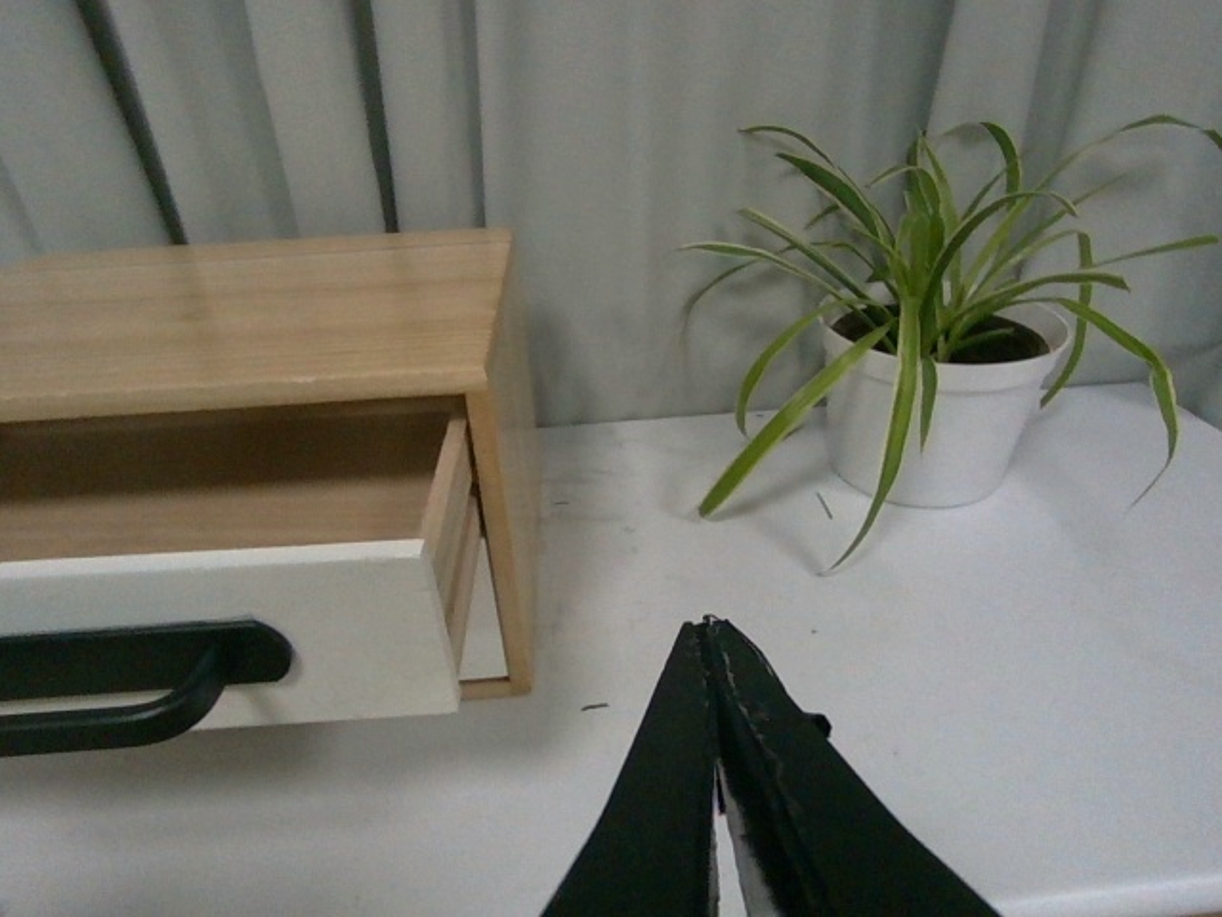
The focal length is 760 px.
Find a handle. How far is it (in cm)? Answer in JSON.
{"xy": [193, 660], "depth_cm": 25.3}
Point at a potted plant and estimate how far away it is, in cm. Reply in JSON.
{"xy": [936, 316], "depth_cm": 53.4}
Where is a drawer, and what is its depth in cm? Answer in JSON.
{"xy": [325, 520], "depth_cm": 37.9}
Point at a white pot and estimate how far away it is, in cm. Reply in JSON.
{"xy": [986, 405], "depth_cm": 51.4}
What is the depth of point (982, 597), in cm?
49.6
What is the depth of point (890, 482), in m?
0.487
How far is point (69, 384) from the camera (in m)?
0.341
